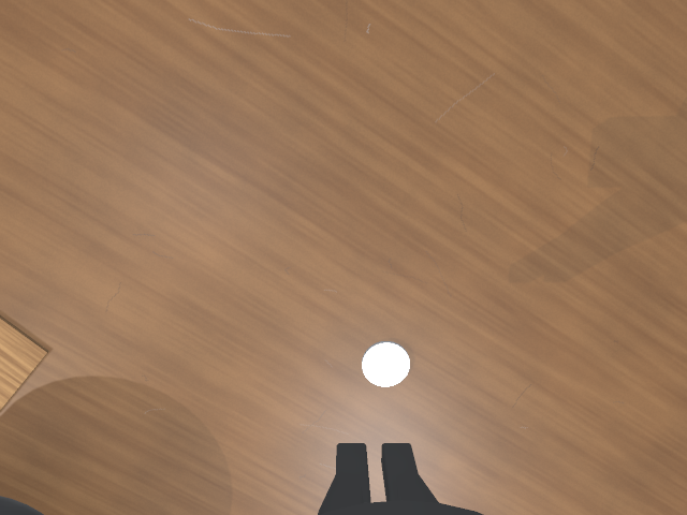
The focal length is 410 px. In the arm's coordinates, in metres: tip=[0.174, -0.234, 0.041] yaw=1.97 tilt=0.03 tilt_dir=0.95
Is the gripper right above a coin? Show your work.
Coin: pixel (385, 364)
Spot straight below the gripper: (363, 373)
Gap right in the image ≈ 0.011 m
Gap up in the image ≈ 0.005 m
Image right, in the arm's axes = (cos(yaw), sin(yaw)) = (cos(1.97), sin(1.97)) = (-0.389, 0.921)
Image up, in the arm's axes = (-sin(yaw), cos(yaw)) = (-0.921, -0.389)
Move = gap right × image right + gap up × image up = 0.011 × (-0.389, 0.921) + 0.005 × (-0.921, -0.389) = (-0.009, 0.008) m
New position = tip + move = (0.174, -0.234) + (-0.009, 0.008) = (0.165, -0.226) m
Length of the move = √((-0.009)² + 0.008²) = 0.012 m
Lined up (within 0.02 m)? 0.012 < 0.02, so yes
